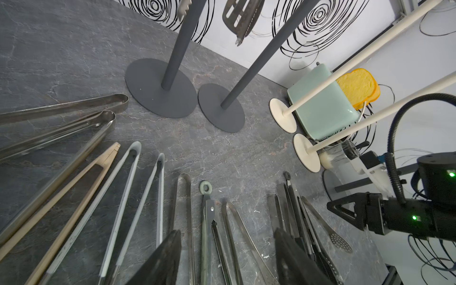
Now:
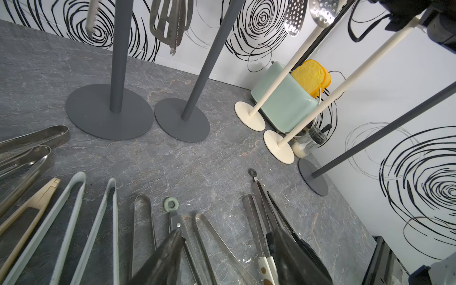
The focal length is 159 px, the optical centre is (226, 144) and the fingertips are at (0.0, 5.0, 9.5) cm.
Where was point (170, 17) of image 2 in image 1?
[247, 7]
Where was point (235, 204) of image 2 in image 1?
[260, 201]
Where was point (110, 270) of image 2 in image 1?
[153, 235]
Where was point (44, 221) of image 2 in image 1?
[109, 179]
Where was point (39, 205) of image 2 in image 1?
[105, 164]
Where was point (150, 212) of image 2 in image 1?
[189, 191]
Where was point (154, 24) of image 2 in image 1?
[228, 11]
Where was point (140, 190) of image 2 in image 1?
[181, 169]
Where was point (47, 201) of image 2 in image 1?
[111, 162]
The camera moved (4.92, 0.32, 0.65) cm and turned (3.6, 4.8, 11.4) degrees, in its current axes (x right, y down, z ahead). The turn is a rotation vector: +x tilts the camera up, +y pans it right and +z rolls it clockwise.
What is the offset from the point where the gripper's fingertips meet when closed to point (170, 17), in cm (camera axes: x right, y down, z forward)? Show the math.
Match in image 1: (247, 7)
Lens distortion: small
Without the rotation = (247, 7) rotated by (-3.6, -4.8, -11.4) degrees = (208, 23)
Shift in x = 208 − 170 = 38 px
Pixels from centre = 208 − 226 = -18 px
Depth = (focal length × move right − pixels from centre × move ahead) ÷ shift = (159 × 4.92 − (-18) × 0.65) ÷ 38 = (782.28 − (-11.7)) ÷ 38 = 793.98 ÷ 38 = 20.9 cm
Right of the camera ≈ -7.3 cm
Down from the camera ≈ -15.6 cm
Offset = (right, down, depth) − fingertips = (-7.3, -15.6, 20.9) − (0.0, 5.0, 9.5) = (-7.3, -20.6, 11.4) cm
Is that point where the fingertips would close? no
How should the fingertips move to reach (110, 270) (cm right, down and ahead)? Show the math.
Match in image 1: (153, 235)
Lens distortion: small
Without the rotation = (153, 235) rotated by (-3.6, -4.8, -11.4) degrees = (155, 268)
Shift in x = 155 − 110 = 45 px
Pixels from centre = 155 − 226 = -71 px
Depth = (focal length × move right − pixels from centre × move ahead) ÷ shift = (159 × 4.92 − (-71) × 0.65) ÷ 45 = (782.28 − (-46.15)) ÷ 45 = 828.43 ÷ 45 = 18.4 cm
Right of the camera ≈ -13.4 cm
Down from the camera ≈ 13.7 cm
Offset = (right, down, depth) − fingertips = (-13.4, 13.7, 18.4) − (0.0, 5.0, 9.5) = (-13.4, 8.7, 8.9) cm
Is that point where the fingertips would close? no
